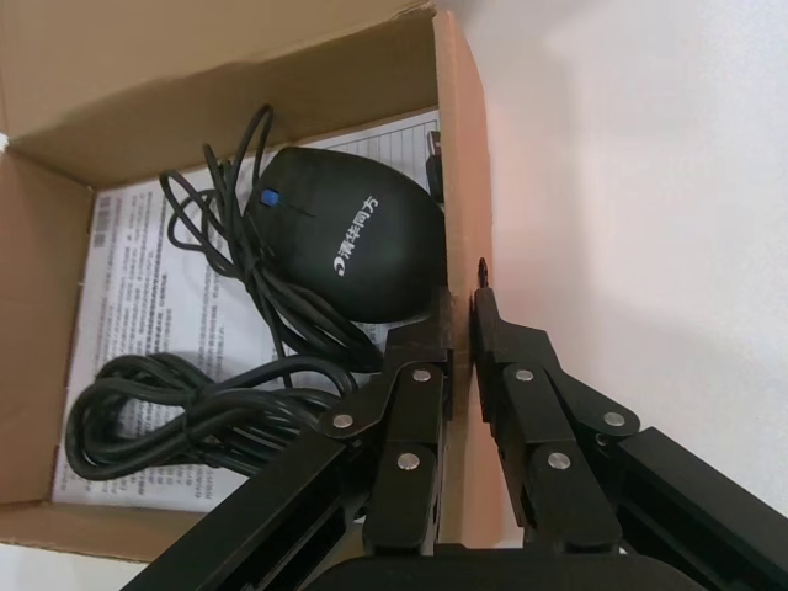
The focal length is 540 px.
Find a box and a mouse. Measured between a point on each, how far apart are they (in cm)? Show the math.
Box: pixel (110, 80), depth: about 21.6 cm
Mouse: pixel (345, 218), depth: about 18.3 cm
Gap in the image plane: about 11.9 cm
Depth gap = 21.6 - 18.3 = 3.3 cm
Total distance = sqrt(gap in the image plane^2 + depth gap^2) = sqrt(11.9^2 + 3.3^2) = 12.3 cm
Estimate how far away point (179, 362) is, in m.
0.230
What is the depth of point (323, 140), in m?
0.235
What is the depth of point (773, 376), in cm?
15.9
